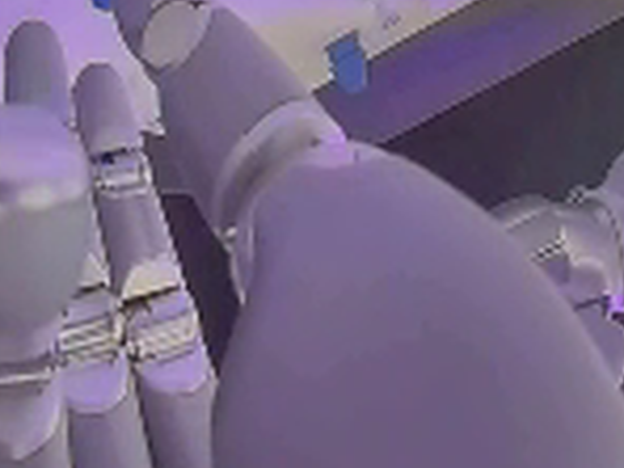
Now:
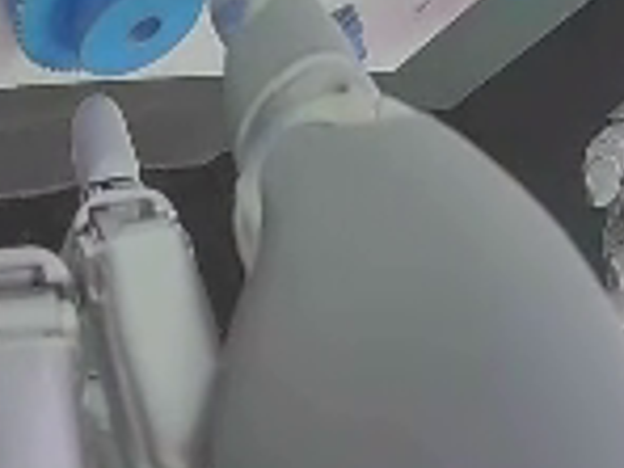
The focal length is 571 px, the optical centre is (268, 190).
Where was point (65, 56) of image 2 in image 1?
out of view
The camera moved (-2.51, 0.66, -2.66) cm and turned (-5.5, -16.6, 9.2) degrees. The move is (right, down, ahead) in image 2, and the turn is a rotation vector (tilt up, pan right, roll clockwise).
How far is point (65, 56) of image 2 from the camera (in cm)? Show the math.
Same point in image 1: out of view, so can't triangulate
Depth ~ 13.7 cm
